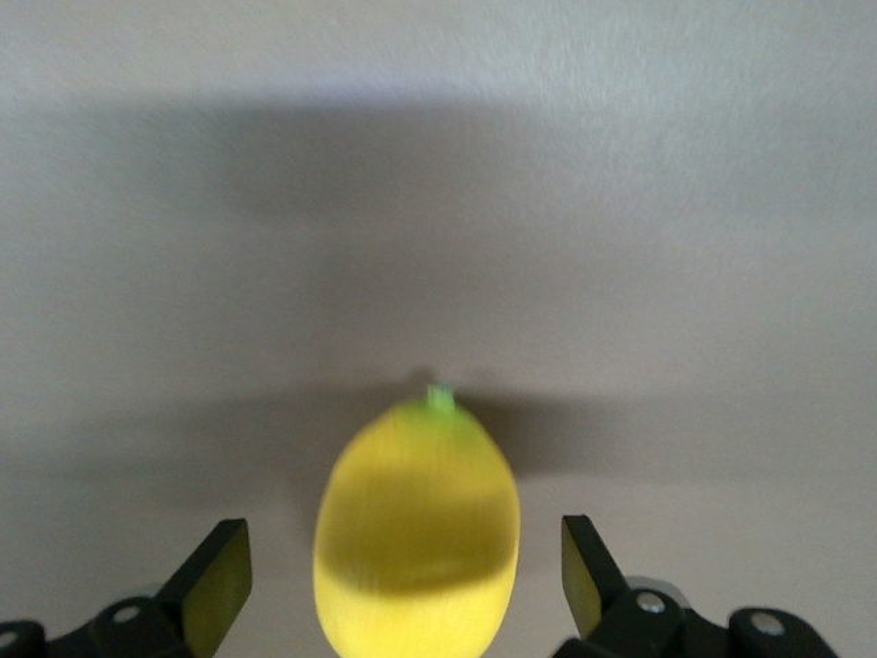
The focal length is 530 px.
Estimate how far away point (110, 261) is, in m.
0.16
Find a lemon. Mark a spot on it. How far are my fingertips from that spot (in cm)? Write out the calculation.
Where the fingertips would meet: at (406, 524), depth ≈ 16.4 cm
Lemon: at (418, 524), depth ≈ 13.3 cm
Ahead = object depth − fingertip depth = 13.3 − 16.4 = -3.1 cm
Right of the fingertips ≈ 0.5 cm
Down from the fingertips ≈ -1.1 cm
Distance = √(ahead² + right² + down²) = √((-3.1)² + 0.5² + (-1.1)²) = 3.3 cm
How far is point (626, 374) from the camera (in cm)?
16.5
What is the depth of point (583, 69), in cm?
13.6
